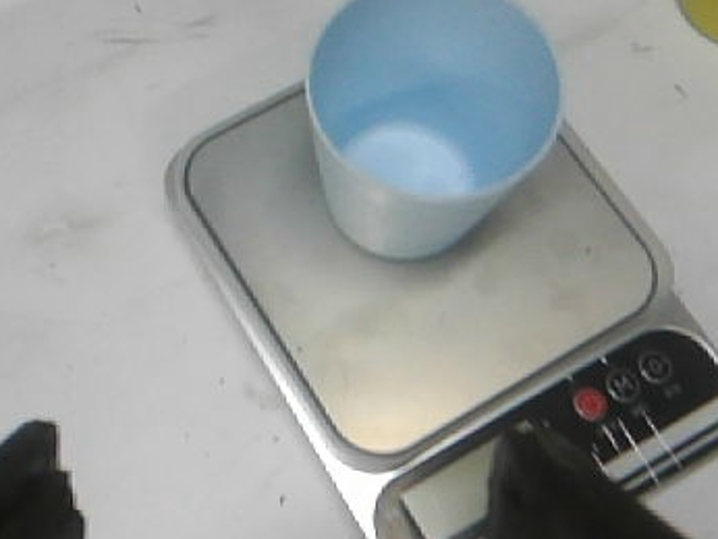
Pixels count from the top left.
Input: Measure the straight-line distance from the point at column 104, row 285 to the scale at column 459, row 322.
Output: Best guess: 14.0 centimetres.
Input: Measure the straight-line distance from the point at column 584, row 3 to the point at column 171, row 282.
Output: Best guess: 22.0 centimetres.
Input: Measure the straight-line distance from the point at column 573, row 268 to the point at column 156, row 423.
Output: Best guess: 16.4 centimetres.
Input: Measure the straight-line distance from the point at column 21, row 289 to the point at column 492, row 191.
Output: Best guess: 20.2 centimetres.
